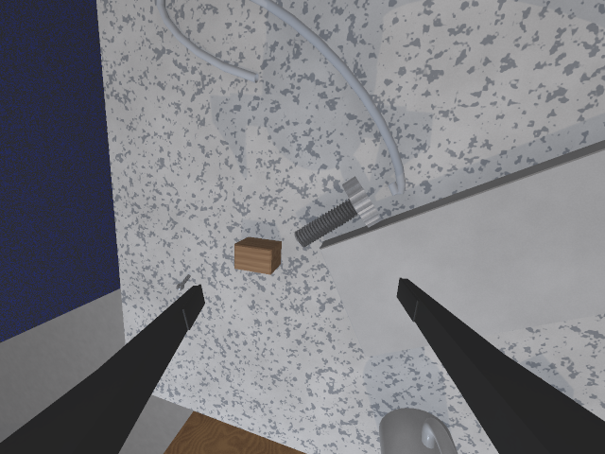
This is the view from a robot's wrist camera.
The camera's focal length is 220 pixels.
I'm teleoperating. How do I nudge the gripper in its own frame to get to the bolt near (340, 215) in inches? Roughly 1.2 inches right, 0.9 inches up and 2.4 inches forward.
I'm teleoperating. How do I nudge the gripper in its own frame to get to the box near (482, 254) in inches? Roughly 4.9 inches right, 0.1 inches up and 1.3 inches forward.
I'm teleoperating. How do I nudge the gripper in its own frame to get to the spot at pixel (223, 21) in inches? Roughly 2.4 inches left, 6.6 inches up and 5.3 inches forward.
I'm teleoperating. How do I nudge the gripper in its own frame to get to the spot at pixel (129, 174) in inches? Roughly 7.1 inches left, 1.7 inches up and 5.8 inches forward.
